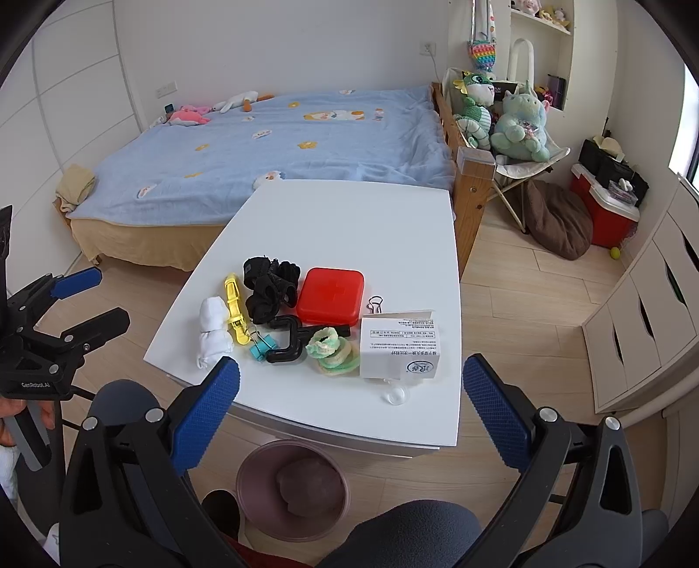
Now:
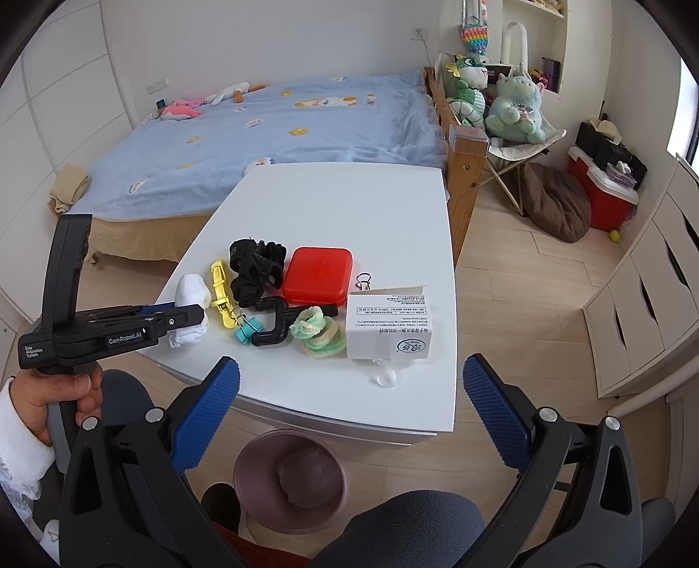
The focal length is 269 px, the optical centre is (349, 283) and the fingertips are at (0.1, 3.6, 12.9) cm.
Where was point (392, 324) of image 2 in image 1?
[403, 347]
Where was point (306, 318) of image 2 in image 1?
[321, 338]
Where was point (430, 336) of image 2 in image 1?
[438, 358]
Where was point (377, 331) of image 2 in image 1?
[389, 353]
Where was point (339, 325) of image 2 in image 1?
[352, 345]
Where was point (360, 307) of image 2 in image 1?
[373, 330]
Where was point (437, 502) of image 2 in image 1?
[439, 511]
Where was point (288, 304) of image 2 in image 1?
[302, 323]
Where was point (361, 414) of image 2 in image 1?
[366, 428]
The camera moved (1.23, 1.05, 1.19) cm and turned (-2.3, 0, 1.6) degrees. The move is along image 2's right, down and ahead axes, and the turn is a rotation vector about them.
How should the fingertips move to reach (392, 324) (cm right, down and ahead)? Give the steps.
In image 1: (403, 347)
Lens distortion: too large to triangulate
Estimated depth ~ 19.3 cm
Right of the camera = (x - centre x) * depth / focal length = (392 - 349) * 19.3 / 269 = 3.1 cm
Down from the camera = (y - centre y) * depth / focal length = (324 - 283) * 19.3 / 269 = 2.9 cm
From the fingertips = (right, down, depth) - fingertips = (3.1, 2.9, 19.3) - (0.1, 3.6, 12.9) = (3.0, -0.7, 6.4) cm
Would closing now pinch that exact spot? no
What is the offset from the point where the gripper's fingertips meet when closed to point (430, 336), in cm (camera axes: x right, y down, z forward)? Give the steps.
In image 1: (438, 358)
Lens distortion: small
Without the rotation = (438, 358) rotated by (2.3, 0, -1.6) degrees = (439, 344)
Shift in x = 439 - 430 = 9 px, too small to triangulate
Estimated depth ~ 19.1 cm
Right of the camera ~ 6.0 cm
Down from the camera ~ 3.9 cm
From the fingertips = (right, down, depth) - fingertips = (6.0, 3.9, 19.1) - (0.1, 3.6, 12.9) = (5.9, 0.3, 6.2) cm
Would closing now pinch that exact spot? no
